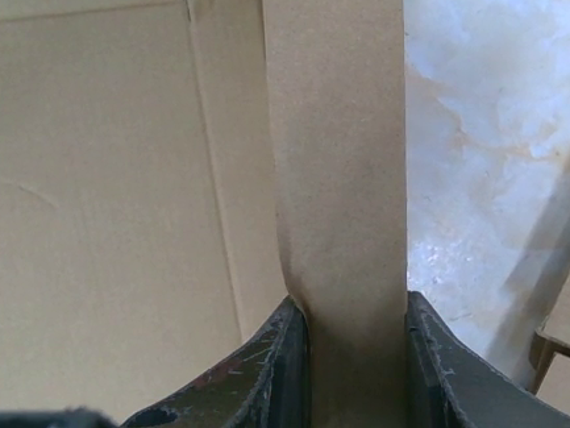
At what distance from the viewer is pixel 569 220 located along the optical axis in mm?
244

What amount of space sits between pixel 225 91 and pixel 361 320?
146 millimetres

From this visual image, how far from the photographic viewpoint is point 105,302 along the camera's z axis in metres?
0.26

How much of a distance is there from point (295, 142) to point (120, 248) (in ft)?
0.49

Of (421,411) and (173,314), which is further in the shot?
(173,314)

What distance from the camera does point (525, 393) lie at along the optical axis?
0.257 ft

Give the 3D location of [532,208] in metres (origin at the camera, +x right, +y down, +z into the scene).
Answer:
(0.112, -0.002, 0.244)

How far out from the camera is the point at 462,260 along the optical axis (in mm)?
248

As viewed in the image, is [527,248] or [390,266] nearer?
[390,266]

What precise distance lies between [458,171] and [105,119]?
150mm

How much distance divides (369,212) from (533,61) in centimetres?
16.0

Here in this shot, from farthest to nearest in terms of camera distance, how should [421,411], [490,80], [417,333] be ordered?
[490,80]
[417,333]
[421,411]

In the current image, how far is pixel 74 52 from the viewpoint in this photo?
0.24 m

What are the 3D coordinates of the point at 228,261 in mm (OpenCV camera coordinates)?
(-23, 21, 253)

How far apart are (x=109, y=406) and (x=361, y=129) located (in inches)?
7.85

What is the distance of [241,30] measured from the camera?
240 mm

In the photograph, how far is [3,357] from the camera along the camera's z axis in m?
0.26

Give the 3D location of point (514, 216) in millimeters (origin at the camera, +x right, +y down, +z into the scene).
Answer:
(103, 1, 245)

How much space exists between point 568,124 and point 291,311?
180mm

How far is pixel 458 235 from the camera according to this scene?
247 millimetres

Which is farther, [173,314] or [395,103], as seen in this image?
[173,314]

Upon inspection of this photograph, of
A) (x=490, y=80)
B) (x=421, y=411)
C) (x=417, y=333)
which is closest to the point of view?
(x=421, y=411)

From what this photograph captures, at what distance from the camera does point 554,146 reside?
0.787 ft
